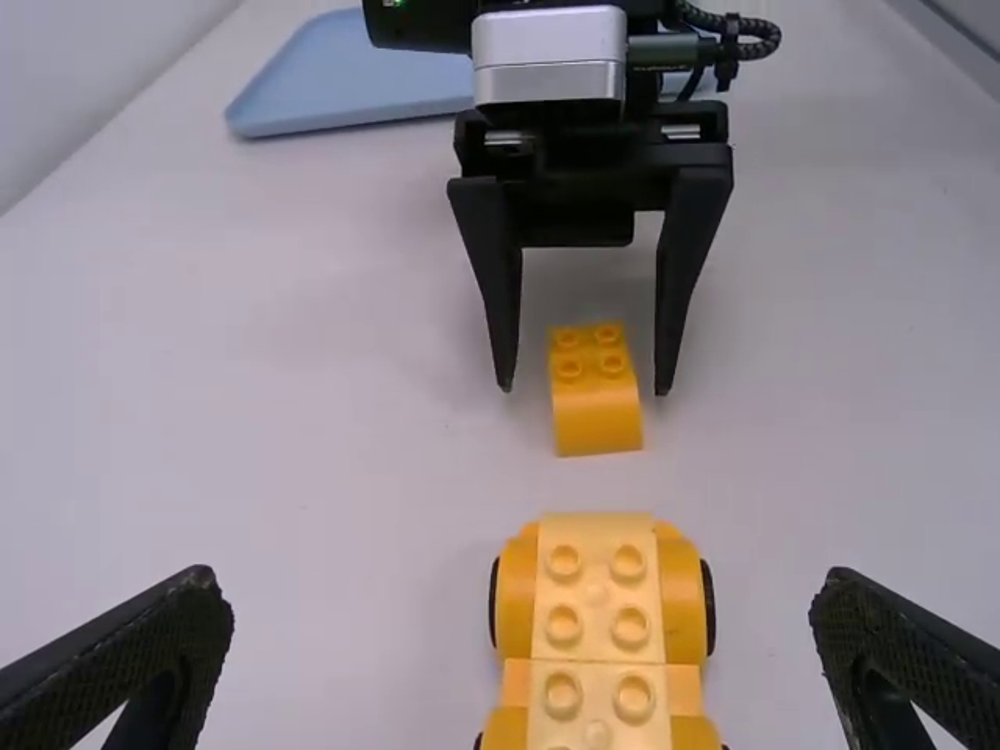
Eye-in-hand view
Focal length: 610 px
**What's the straight distance from the small yellow block at (591, 375) over to the yellow assembly at (602, 605) (inches)?**
3.7

**Which one is farther, camera-wise: the small yellow block at (591, 375) or the yellow assembly at (602, 605)?**
small yellow block

**Is the small yellow block at (591, 375)'s width under 0.7 inches?**
No

**Okay, and how long is the small yellow block at (591, 375) (inches)?**
2.0

